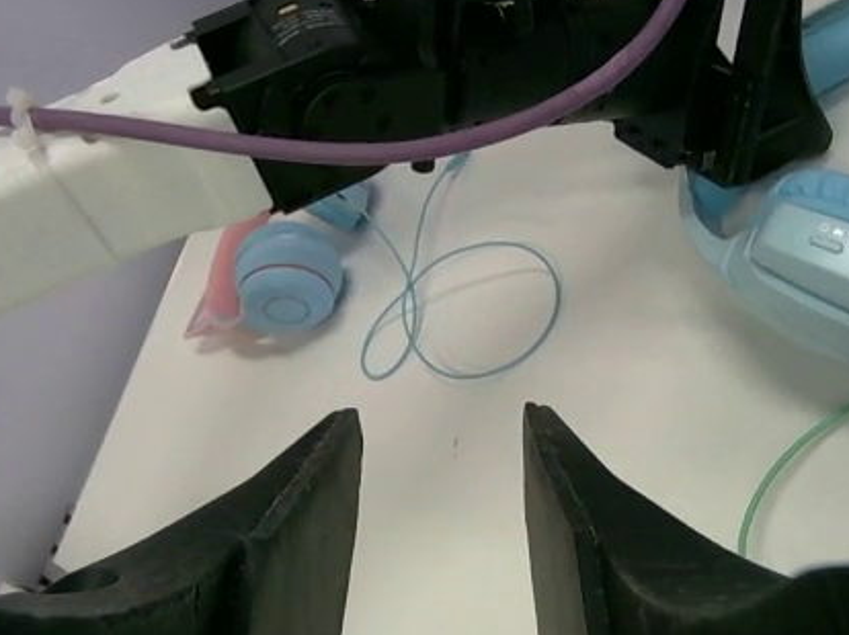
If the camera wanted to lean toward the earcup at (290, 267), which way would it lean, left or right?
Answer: left
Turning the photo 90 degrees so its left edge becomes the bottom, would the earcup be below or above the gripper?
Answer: below
